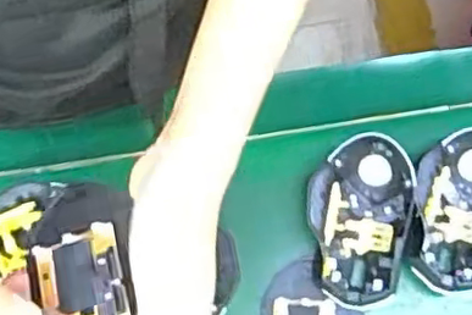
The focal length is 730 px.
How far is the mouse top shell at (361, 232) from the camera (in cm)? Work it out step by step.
Edge pixels: (363, 133), (363, 309)
Physical size ≈ 13.0 cm
Size in the image = 309 − 133 = 176 px
Distance = focal length × physical size ÷ size in the image = 730 × 13.0 ÷ 176 = 53.9 cm
